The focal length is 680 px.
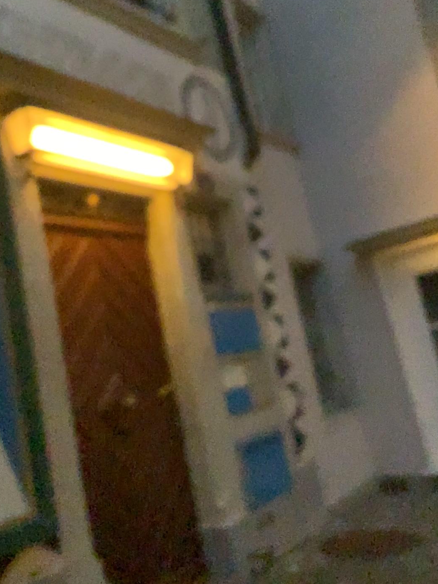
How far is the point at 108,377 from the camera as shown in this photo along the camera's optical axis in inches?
158

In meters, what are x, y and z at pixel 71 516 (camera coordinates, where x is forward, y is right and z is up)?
(3.31, -0.70, -1.06)

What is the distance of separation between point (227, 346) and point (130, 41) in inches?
89.3

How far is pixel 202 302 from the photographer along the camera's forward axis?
465 centimetres

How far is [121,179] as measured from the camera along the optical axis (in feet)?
13.8

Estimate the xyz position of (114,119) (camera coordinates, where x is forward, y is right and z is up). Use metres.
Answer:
(4.11, -0.64, 1.06)

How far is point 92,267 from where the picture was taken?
4.11 meters

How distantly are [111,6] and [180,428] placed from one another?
2908 mm

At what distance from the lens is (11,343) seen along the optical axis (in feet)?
10.3

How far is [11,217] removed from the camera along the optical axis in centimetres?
339

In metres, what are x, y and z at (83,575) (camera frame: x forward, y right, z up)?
(3.32, -0.64, -1.34)

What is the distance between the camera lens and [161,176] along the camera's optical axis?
457 cm

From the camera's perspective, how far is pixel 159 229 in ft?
14.8

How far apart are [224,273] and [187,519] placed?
1.69 meters

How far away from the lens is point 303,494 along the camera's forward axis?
510 centimetres
